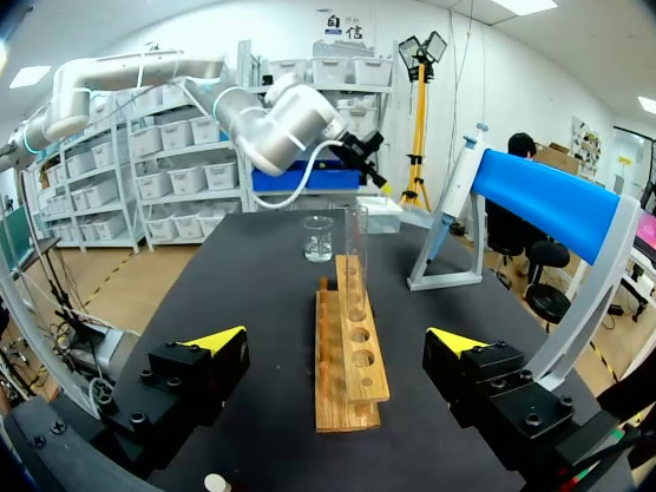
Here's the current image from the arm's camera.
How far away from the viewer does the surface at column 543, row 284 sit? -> ~998 mm
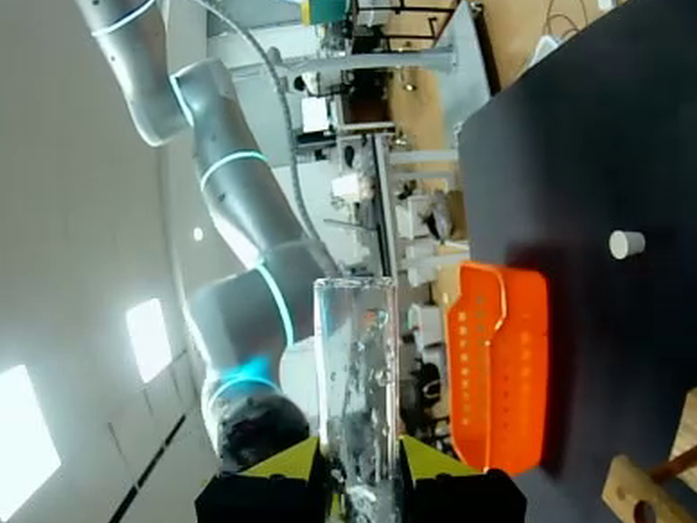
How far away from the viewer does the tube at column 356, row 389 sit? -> ~95 mm
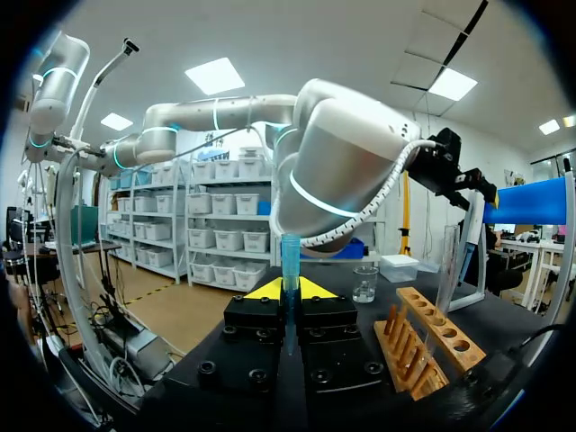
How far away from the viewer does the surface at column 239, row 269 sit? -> ~2078 mm
